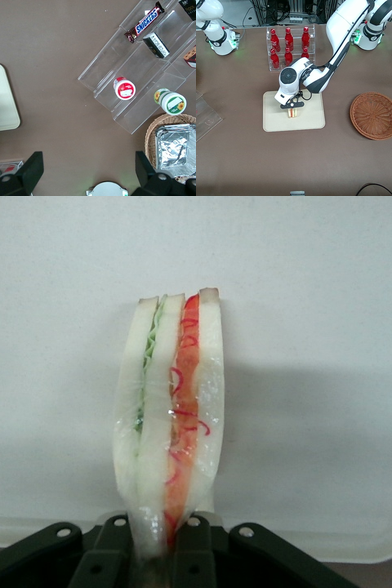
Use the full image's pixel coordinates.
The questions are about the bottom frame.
What's the spatial distance between the tray at (335, 318) and the sandwich at (171, 432)?
13.8 centimeters

Find the distance between the surface at (343, 545) and the surface at (197, 247).
24.4 centimeters

Please report the distance between the lens and the tray at (335, 318).
20.5 centimeters

Quick sanity check: the sandwich at (171, 432) more than 21 centimeters out from the camera?
no

Identify the one closer to the camera: the surface at (343, 545) or the surface at (226, 270).
the surface at (226, 270)

Does the surface at (288, 501) lie farther from the camera than the surface at (233, 337)?
yes

Next, the distance between the surface at (233, 337) and the surface at (101, 407).
10.2 centimeters

